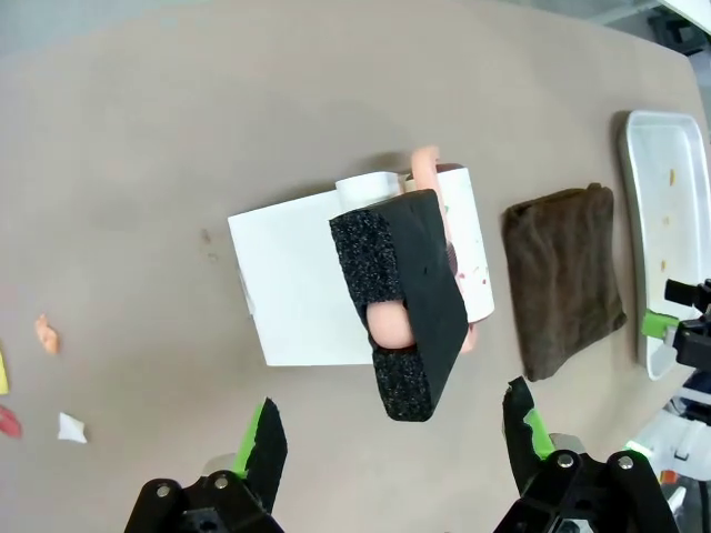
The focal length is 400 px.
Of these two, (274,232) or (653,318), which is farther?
(653,318)

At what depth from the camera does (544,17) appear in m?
0.346

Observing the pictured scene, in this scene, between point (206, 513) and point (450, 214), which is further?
point (450, 214)

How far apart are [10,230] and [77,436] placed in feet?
0.482

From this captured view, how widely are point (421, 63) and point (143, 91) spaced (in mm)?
210

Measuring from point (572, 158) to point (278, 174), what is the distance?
30.1 cm

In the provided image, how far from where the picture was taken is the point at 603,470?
0.078 meters

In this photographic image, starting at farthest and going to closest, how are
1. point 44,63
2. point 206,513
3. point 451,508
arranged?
point 451,508, point 44,63, point 206,513

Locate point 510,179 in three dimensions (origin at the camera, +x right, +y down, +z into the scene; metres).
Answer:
(0.137, -0.082, 0.334)

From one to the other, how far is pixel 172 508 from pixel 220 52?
264 mm

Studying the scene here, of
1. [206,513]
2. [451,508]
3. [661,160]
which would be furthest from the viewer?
[661,160]

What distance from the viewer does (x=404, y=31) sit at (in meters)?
0.285

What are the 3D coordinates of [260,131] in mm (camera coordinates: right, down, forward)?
(-63, -93, 252)

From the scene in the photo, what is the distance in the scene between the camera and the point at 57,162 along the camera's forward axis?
0.662ft

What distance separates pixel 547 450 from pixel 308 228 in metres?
0.170

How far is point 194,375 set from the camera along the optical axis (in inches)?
9.75

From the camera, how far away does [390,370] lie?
5.43 inches

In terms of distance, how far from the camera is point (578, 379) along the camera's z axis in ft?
1.295

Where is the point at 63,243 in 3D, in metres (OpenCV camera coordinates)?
(-0.185, -0.018, 0.209)

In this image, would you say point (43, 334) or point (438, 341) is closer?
point (438, 341)

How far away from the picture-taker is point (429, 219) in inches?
6.58

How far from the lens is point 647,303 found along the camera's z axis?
0.403m

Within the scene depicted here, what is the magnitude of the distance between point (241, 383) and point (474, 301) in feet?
0.544
